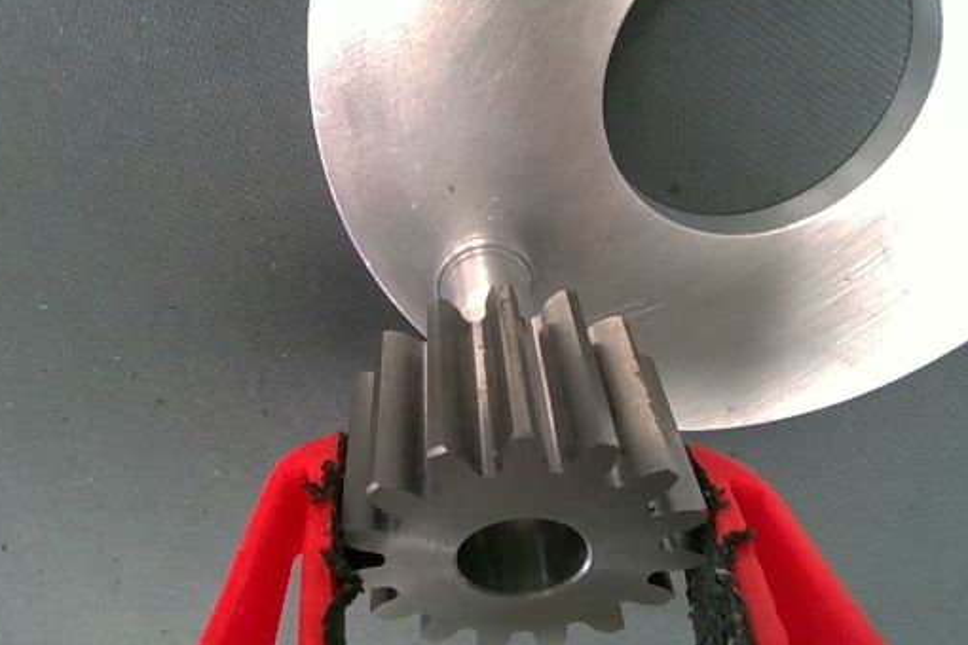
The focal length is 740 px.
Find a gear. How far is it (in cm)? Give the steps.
Location: (522, 494)
Endpoints: (342, 509), (676, 431)
Apparent size = √((676 − 342)² + (509 − 431)²) = 343 px
True size ≈ 3.8 cm
Depth = focal length × true size ÷ apparent size = 740 × 3.8 ÷ 343 = 8.2 cm
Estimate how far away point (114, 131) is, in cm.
11.6
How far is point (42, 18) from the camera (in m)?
0.11
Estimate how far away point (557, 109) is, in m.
0.11
